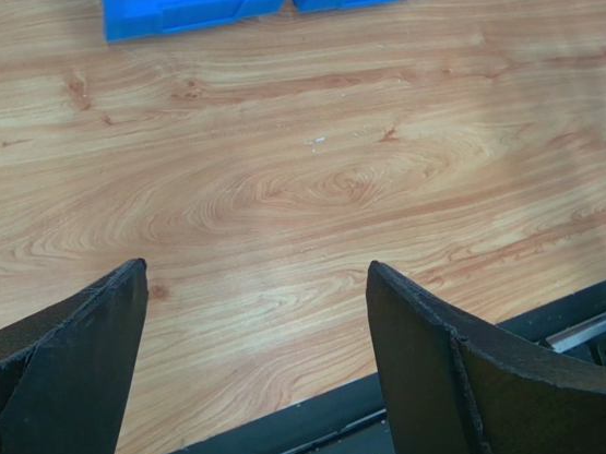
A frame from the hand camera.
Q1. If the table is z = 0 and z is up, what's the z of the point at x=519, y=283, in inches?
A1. Around 0.0in

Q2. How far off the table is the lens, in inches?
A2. Around 14.8in

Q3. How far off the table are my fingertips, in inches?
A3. Around 9.1in

